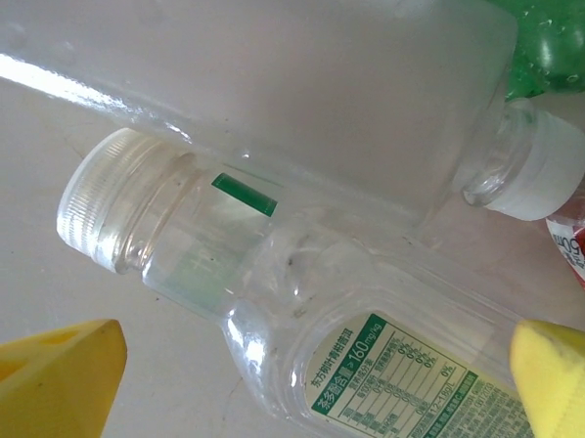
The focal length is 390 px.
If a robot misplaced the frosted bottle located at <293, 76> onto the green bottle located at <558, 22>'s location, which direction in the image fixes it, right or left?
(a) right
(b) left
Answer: b
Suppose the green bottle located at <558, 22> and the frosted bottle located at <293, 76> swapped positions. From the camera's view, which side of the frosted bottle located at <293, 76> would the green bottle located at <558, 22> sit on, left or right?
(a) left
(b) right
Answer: a
